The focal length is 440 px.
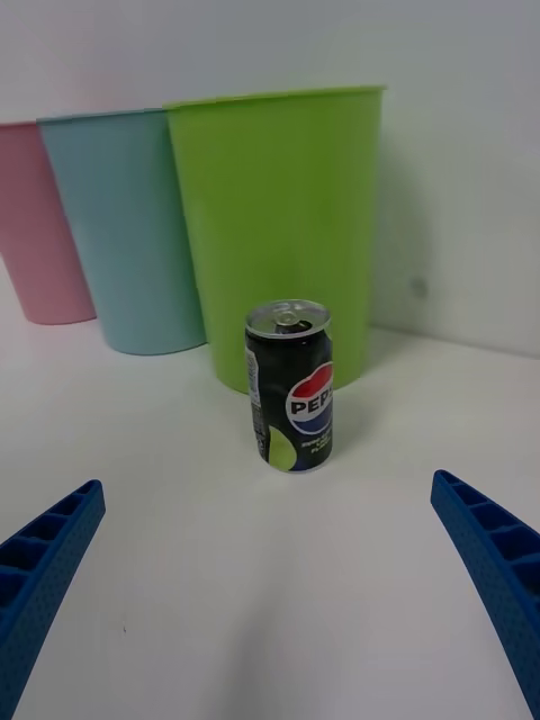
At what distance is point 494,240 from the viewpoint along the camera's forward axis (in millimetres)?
375

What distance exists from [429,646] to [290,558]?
7.6cm

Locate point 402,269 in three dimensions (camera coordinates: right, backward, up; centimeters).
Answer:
(13.4, -43.1, 9.2)

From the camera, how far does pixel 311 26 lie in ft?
1.236

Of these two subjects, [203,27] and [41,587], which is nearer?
[41,587]

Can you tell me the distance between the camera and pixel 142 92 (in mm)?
505

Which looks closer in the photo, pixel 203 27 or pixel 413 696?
pixel 413 696

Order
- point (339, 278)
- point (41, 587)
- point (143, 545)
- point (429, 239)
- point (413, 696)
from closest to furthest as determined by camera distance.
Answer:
point (41, 587) → point (413, 696) → point (143, 545) → point (339, 278) → point (429, 239)

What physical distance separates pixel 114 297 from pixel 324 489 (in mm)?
282

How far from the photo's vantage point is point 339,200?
30.2 centimetres

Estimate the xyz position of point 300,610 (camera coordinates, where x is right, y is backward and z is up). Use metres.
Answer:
(0.017, -0.213, -0.120)

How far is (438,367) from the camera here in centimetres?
39.9

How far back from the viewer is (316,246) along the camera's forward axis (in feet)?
1.026

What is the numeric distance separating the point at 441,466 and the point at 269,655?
0.161 m

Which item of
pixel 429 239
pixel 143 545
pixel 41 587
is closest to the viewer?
pixel 41 587

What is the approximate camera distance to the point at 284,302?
11.25 inches

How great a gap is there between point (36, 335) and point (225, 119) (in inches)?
14.82

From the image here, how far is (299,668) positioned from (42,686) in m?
0.113

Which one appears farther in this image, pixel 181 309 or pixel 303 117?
pixel 181 309

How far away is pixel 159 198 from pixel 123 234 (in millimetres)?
46

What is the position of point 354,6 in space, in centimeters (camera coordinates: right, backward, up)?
(7.2, -35.3, 28.9)

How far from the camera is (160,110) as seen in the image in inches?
13.87

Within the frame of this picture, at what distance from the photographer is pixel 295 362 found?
0.825ft
